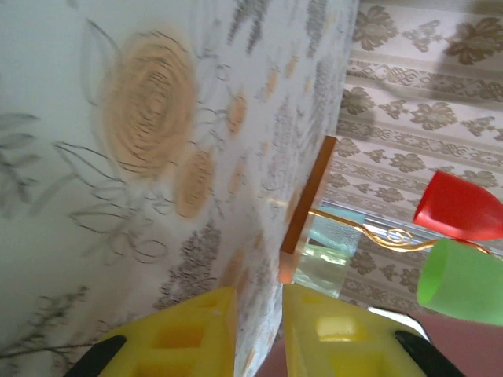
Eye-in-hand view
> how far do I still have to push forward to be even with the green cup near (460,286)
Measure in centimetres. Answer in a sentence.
For the fingertips to be even with the green cup near (460,286), the arm must advance 16.4cm.
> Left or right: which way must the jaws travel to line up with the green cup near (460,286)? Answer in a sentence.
To center on the green cup near (460,286), the arm must translate right.
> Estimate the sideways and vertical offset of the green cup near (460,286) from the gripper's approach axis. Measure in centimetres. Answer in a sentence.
The alignment correction needed for the green cup near (460,286) in the gripper frame is 20.6cm right and 15.0cm down.
